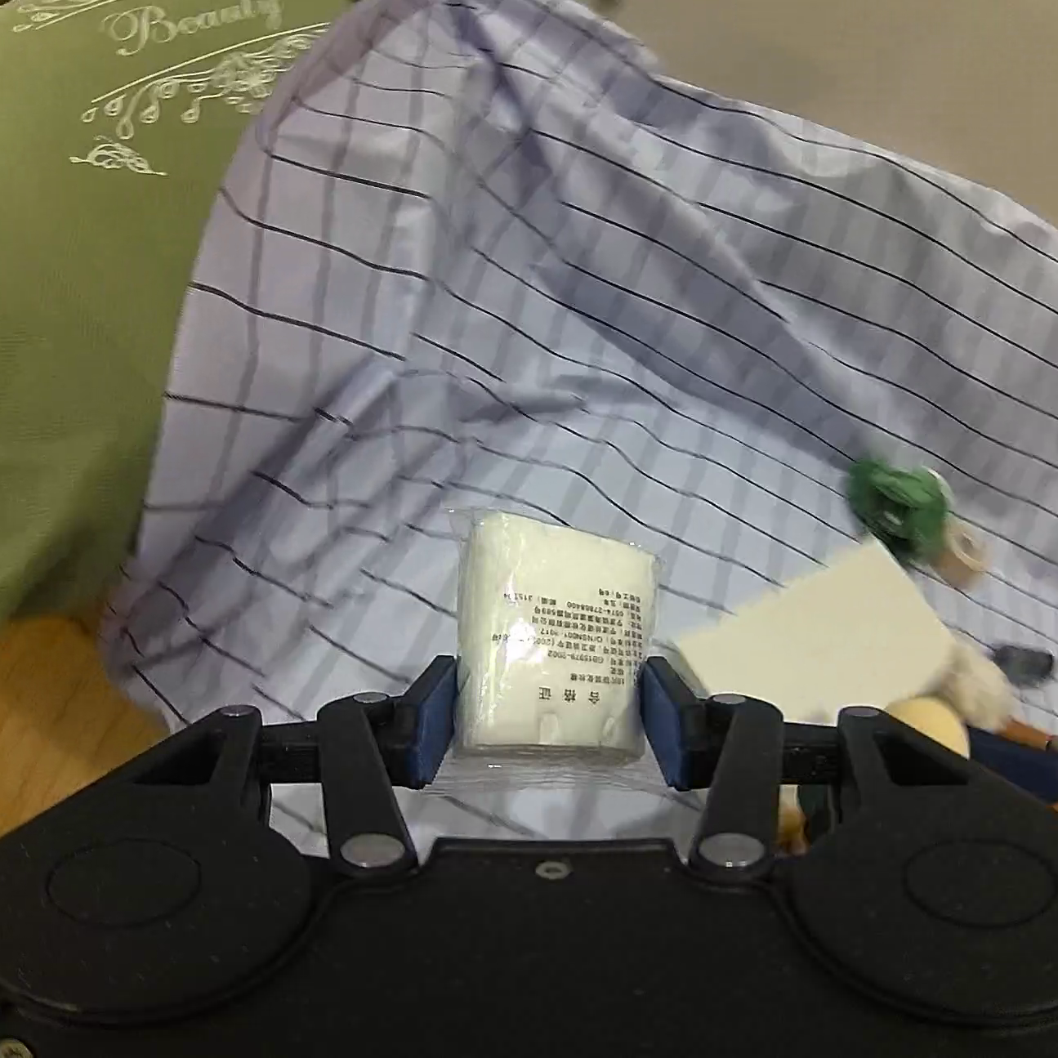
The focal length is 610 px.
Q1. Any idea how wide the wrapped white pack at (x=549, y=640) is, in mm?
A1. 46

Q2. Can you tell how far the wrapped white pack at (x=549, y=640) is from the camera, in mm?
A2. 137

